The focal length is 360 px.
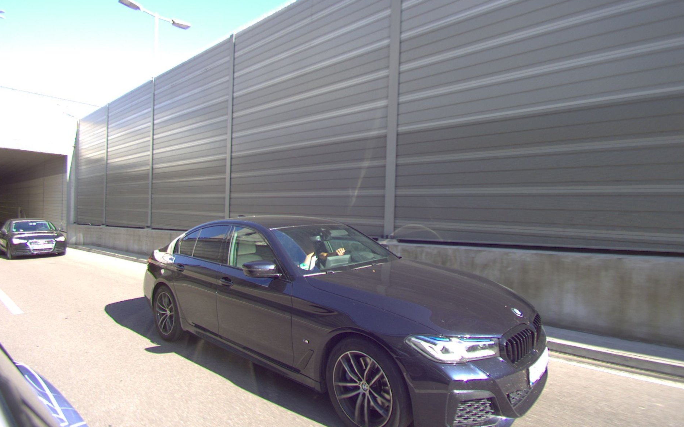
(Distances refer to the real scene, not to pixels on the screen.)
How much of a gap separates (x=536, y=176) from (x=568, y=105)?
2.89 feet

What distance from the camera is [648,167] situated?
3916 millimetres

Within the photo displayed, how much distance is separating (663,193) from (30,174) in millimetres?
33895

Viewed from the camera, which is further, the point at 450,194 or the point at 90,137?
the point at 90,137

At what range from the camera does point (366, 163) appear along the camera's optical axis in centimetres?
636

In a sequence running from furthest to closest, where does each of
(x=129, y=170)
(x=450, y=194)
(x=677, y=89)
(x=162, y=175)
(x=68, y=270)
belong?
1. (x=129, y=170)
2. (x=162, y=175)
3. (x=68, y=270)
4. (x=450, y=194)
5. (x=677, y=89)

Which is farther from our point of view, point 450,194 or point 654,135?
point 450,194

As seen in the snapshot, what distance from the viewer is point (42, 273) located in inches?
375

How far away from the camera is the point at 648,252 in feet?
12.8

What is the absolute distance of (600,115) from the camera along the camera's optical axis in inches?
165

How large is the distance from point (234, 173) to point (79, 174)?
14.7m

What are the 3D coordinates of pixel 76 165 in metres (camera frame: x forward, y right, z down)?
(19.02, -14.06, -2.46)

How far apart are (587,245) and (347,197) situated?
12.2ft

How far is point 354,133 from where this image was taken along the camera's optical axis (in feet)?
21.6

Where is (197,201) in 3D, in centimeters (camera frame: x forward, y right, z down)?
(1028, -412, -34)

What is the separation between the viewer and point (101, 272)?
9.66m

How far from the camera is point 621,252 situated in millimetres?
4000

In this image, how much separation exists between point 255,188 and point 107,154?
11.1 meters

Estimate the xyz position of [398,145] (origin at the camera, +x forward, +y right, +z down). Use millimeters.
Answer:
(5968, 917, -1081)

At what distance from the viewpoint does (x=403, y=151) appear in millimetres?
5869

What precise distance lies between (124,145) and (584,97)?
50.3 ft

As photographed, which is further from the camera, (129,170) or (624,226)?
(129,170)

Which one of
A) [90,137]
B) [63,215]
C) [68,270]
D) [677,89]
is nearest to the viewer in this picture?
[677,89]
